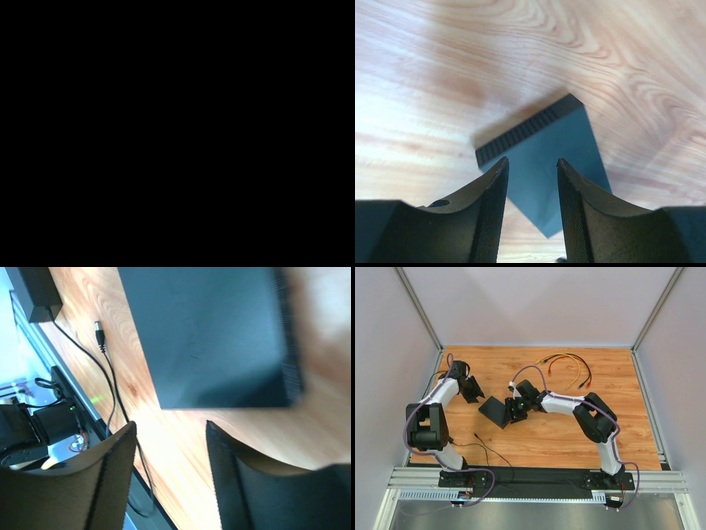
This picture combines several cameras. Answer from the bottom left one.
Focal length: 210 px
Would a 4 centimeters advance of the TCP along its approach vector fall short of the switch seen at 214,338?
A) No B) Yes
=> A
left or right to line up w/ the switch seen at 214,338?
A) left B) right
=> B
